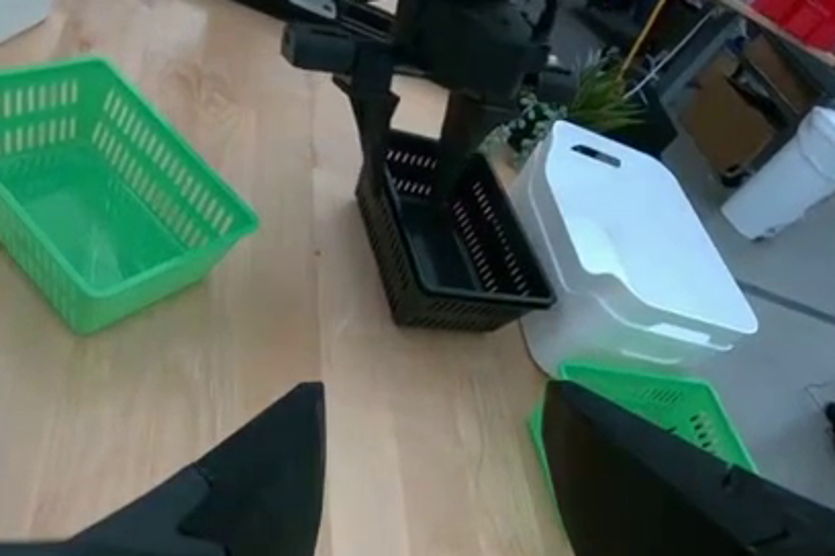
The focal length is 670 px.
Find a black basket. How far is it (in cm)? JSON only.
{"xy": [456, 270], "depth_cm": 50.4}
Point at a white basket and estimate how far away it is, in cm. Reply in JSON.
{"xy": [650, 309], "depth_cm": 42.2}
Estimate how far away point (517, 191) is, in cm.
53.3
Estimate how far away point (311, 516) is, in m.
0.090
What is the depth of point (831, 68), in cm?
274.9
